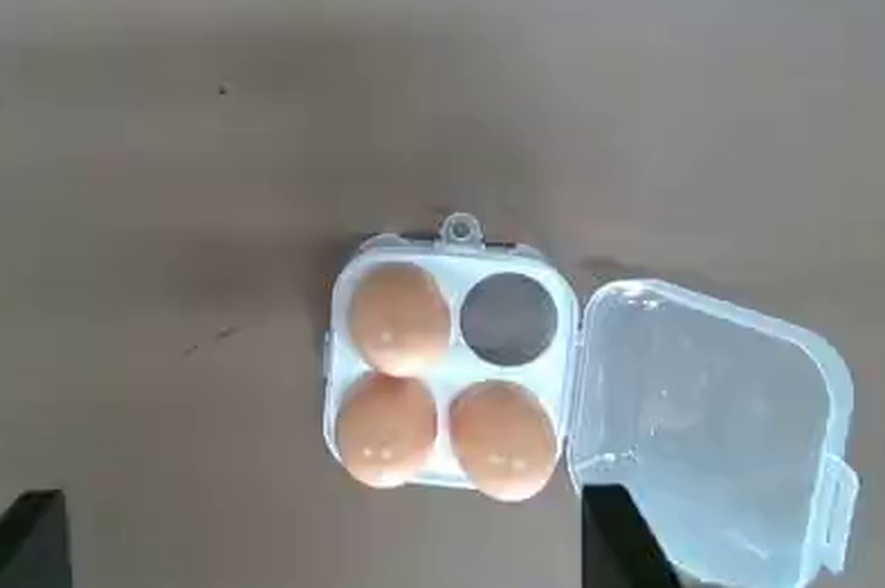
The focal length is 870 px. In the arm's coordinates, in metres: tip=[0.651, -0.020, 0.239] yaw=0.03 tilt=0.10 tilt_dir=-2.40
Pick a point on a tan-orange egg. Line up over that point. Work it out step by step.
Tan-orange egg: at (400, 317)
Going straight down, the gripper lands at: (401, 215)
Error right in the picture ≈ 0.002 m
Error up in the picture ≈ -0.030 m
Picture right, in the arm's axes = (cos(yaw), sin(yaw)) = (cos(0.03), sin(0.03)) = (1.000, 0.030)
Picture up, in the arm's axes = (-sin(yaw), cos(yaw)) = (-0.030, 1.000)
Move = error right × picture right + error up × picture up = 0.002 × (1.000, 0.030) + (-0.030) × (-0.030, 1.000) = (0.003, -0.030) m
Target = tip + move = (0.651, -0.020) + (0.003, -0.030) = (0.654, -0.050) m
Length of the move = √(0.003² + (-0.030)²) = 0.030 m
Lined up before the move (within 0.02 m)? 0.030 ≥ 0.02, so no
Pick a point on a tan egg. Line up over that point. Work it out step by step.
Tan egg: at (504, 443)
Going straight down, the gripper lands at: (401, 215)
Error right in the picture ≈ 0.044 m
Error up in the picture ≈ -0.083 m
Picture right, in the arm's axes = (cos(yaw), sin(yaw)) = (cos(0.03), sin(0.03)) = (1.000, 0.030)
Picture up, in the arm's axes = (-sin(yaw), cos(yaw)) = (-0.030, 1.000)
Move = error right × picture right + error up × picture up = 0.044 × (1.000, 0.030) + (-0.083) × (-0.030, 1.000) = (0.046, -0.082) m
Target = tip + move = (0.651, -0.020) + (0.046, -0.082) = (0.697, -0.102) m
Length of the move = √(0.046² + (-0.082)²) = 0.094 m
Lined up before the move (within 0.02 m)? 0.094 ≥ 0.02, so no
